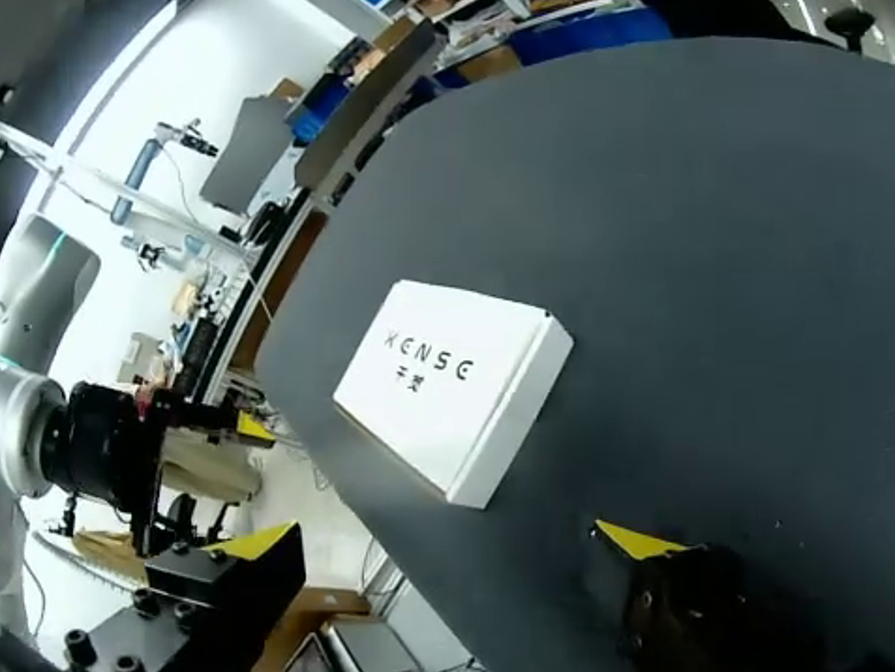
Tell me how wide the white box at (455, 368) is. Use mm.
I'd estimate 134 mm.

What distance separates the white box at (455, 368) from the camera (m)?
Depth: 0.281 m.

